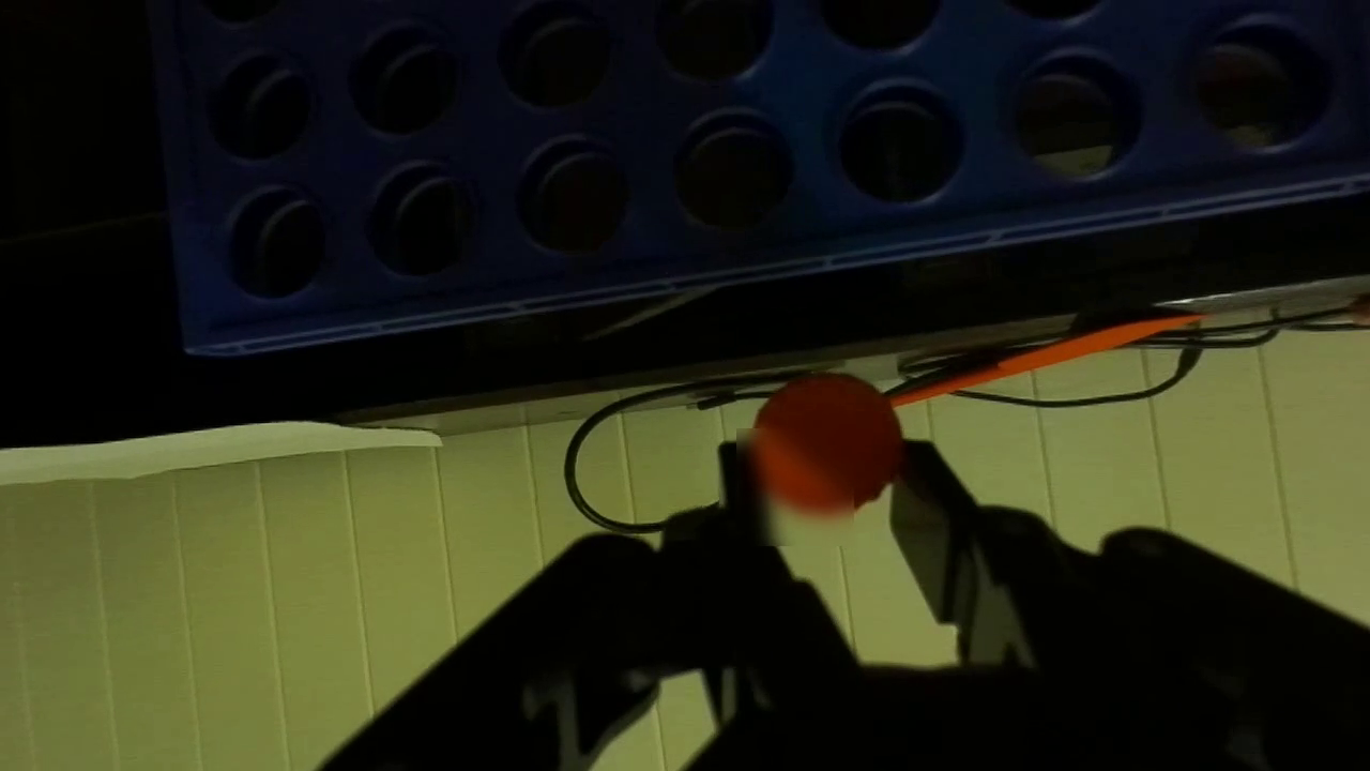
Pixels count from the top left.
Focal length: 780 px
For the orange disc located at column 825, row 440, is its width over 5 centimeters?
No
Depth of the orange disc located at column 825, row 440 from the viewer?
15.5 centimeters
